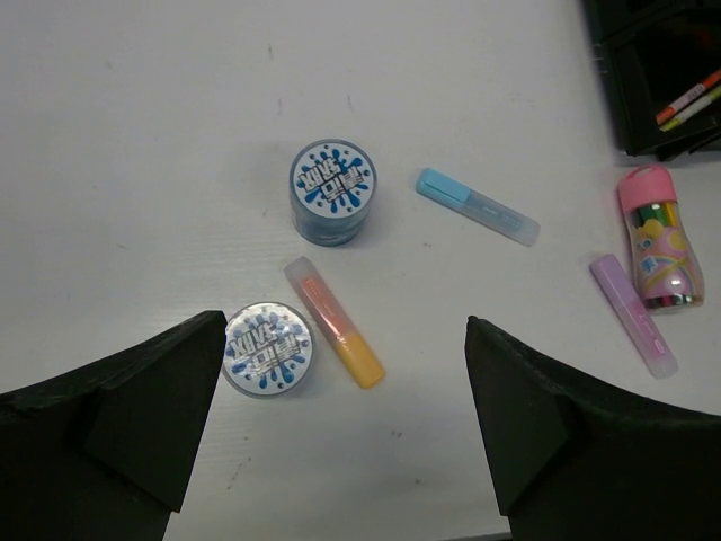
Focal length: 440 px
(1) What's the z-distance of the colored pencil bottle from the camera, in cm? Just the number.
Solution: 38.0
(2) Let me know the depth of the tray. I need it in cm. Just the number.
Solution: 40.9
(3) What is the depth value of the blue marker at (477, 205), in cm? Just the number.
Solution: 39.0
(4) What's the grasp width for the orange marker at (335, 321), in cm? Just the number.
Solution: 2.3
